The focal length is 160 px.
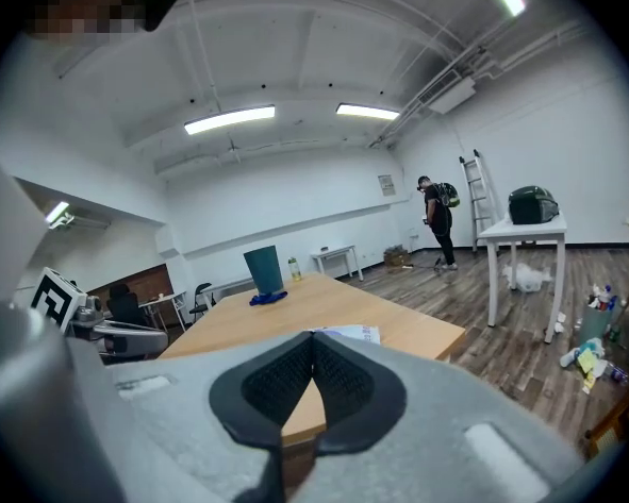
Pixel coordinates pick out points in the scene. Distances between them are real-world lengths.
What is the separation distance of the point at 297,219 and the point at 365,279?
70.80 inches

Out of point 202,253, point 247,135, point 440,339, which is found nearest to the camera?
point 440,339

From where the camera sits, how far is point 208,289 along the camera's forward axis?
2.185 meters

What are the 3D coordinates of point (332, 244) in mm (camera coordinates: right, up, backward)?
(390, 160, -3431)

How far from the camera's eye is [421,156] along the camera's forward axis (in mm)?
3075

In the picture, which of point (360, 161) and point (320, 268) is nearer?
point (320, 268)

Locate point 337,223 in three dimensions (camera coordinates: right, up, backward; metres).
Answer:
(0.513, 0.606, -3.461)

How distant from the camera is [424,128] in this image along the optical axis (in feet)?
8.899

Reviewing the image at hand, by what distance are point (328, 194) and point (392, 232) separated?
1.862 meters

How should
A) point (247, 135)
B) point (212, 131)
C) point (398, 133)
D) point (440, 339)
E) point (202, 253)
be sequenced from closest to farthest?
1. point (440, 339)
2. point (212, 131)
3. point (247, 135)
4. point (202, 253)
5. point (398, 133)

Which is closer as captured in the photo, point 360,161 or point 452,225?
point 452,225

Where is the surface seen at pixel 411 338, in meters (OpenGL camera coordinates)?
(0.188, -0.170, -0.263)

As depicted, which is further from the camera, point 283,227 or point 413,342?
point 283,227

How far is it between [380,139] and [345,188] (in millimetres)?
1580

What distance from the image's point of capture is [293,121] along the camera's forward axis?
2.514 meters

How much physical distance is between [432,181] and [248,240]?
4255 millimetres

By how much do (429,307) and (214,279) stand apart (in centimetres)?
349.1

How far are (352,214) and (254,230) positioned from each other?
2149 mm

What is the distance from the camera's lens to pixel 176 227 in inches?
102.95

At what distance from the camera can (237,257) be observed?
9.757 ft

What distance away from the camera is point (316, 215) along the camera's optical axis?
3.300 m

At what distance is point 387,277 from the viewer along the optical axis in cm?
275.0

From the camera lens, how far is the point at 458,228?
2726 mm
